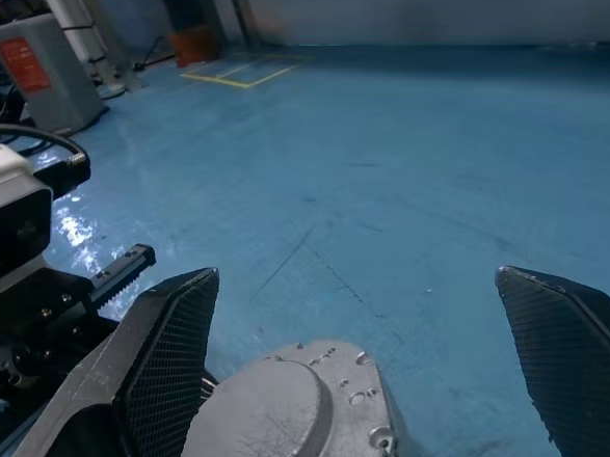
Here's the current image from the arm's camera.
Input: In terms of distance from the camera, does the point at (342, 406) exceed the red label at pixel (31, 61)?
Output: no
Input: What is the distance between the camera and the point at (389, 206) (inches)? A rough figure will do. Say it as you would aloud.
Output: twelve inches
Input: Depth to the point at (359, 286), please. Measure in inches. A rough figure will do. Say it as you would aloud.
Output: nine inches
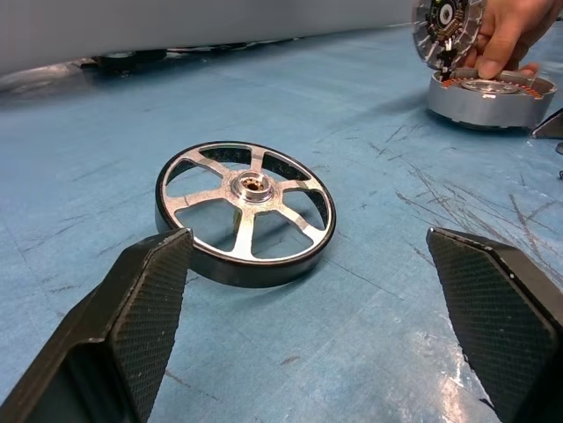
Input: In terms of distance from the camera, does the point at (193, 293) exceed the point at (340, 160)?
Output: no
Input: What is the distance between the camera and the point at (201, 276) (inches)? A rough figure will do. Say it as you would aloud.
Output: six inches
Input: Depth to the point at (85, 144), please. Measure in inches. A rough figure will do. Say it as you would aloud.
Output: eleven inches
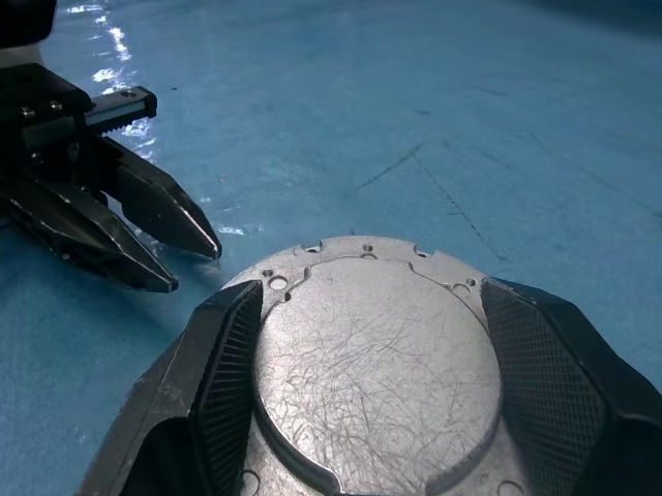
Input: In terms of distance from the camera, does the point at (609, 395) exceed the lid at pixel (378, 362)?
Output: no
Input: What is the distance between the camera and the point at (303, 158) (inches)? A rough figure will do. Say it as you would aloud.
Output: nine inches
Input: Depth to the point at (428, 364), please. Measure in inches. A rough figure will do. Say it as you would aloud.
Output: four inches
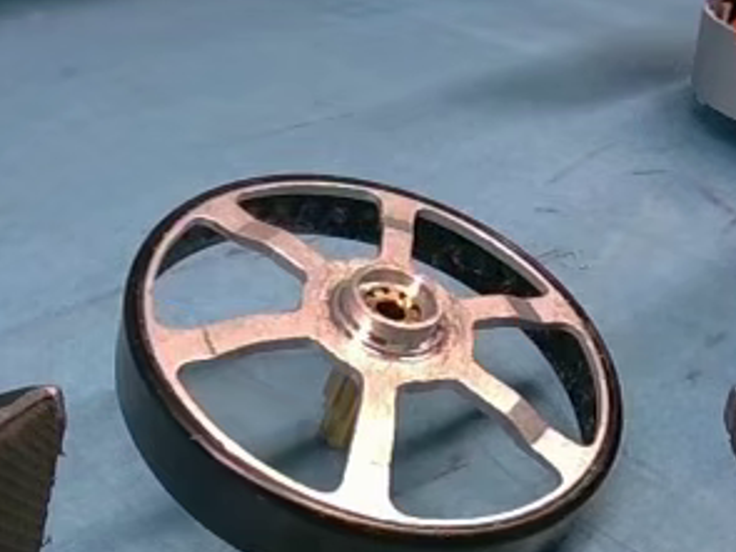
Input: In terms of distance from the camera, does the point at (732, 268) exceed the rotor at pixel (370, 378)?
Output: yes
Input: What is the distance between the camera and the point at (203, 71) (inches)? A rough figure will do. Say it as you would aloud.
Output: fourteen inches
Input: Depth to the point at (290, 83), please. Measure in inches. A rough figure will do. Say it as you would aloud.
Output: fourteen inches
